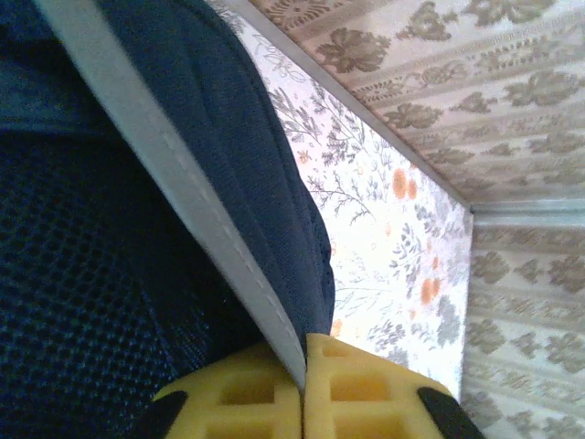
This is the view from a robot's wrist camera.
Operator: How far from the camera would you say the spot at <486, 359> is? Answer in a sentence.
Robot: The depth is 0.713 m.
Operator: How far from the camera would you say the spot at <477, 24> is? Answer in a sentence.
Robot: The depth is 0.285 m.
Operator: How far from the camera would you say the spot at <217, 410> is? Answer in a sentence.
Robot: The depth is 0.059 m.
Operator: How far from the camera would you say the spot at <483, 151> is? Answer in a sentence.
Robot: The depth is 0.512 m.
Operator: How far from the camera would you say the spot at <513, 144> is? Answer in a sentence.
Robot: The depth is 0.477 m.
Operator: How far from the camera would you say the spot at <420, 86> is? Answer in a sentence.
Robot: The depth is 0.379 m.
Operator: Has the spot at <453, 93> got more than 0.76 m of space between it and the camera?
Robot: No
